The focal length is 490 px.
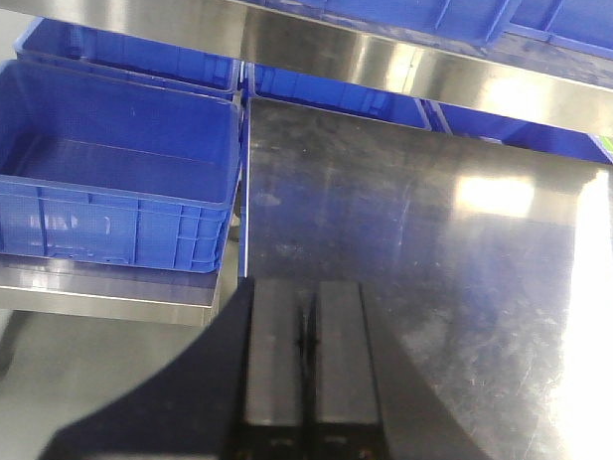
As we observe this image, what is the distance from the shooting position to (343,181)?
1.599ft

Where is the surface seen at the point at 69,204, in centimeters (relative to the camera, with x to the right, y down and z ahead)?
(-34.3, -3.7, 70.3)

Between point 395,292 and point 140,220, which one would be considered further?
point 140,220

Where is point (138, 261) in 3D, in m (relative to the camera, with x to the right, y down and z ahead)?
(-0.282, 0.054, 0.821)

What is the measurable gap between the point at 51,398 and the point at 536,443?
1065mm

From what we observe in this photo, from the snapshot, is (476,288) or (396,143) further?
(396,143)

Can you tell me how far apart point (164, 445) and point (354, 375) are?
37 millimetres

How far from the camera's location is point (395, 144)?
0.550m

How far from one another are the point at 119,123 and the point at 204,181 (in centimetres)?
20.7

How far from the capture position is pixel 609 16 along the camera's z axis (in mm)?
607

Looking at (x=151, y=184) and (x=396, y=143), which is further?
(x=151, y=184)

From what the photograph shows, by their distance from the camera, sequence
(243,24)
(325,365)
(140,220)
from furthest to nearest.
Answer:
(140,220) → (243,24) → (325,365)

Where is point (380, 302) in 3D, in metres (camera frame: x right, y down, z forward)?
(0.061, 0.060, 0.410)

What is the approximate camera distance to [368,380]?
0.087 m

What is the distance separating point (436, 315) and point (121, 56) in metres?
0.870

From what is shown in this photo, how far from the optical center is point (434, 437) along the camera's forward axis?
0.071 metres

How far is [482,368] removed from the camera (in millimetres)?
365

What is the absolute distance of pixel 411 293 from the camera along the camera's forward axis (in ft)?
1.340

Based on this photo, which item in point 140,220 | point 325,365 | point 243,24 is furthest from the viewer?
point 140,220

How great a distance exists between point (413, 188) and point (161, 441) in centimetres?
46.8

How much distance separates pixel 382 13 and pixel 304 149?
0.161m

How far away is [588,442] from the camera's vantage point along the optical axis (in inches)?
13.68

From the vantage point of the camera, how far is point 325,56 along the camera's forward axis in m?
0.497
